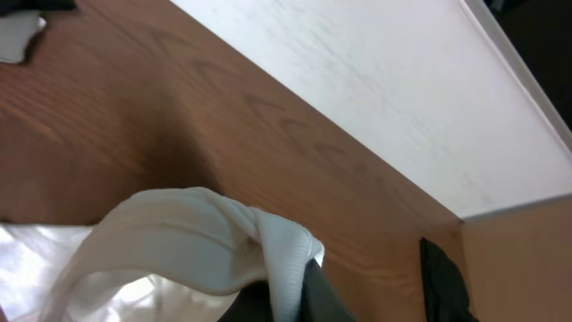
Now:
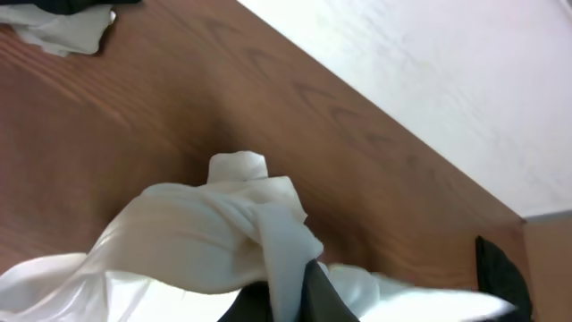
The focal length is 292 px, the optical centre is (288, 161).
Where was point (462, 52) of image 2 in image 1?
[401, 68]
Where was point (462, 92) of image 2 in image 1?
[403, 105]
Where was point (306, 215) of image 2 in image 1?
hidden
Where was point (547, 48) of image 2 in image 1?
[470, 68]
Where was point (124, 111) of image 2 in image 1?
[56, 125]
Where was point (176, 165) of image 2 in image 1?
[117, 181]
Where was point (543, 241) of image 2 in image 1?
[478, 239]
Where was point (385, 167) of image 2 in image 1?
[335, 176]
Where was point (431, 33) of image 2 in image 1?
[372, 50]
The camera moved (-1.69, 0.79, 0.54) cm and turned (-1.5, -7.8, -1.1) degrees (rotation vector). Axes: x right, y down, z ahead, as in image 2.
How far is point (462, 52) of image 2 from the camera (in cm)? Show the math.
Match in image 1: (401, 68)
Lens distortion: small
Corrected for the turn = (401, 68) rotated by (1.5, 7.8, 1.1) degrees = (453, 56)
Shift in x = 453 − 462 = -9 px, too small to triangulate
Depth by eye ≈ 54.8 cm
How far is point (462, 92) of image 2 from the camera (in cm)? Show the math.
Match in image 1: (403, 105)
Lens distortion: small
Corrected for the turn = (403, 105) rotated by (1.5, 7.8, 1.1) degrees = (454, 96)
Shift in x = 454 − 462 = -8 px, too small to triangulate
Depth by eye ≈ 61.7 cm
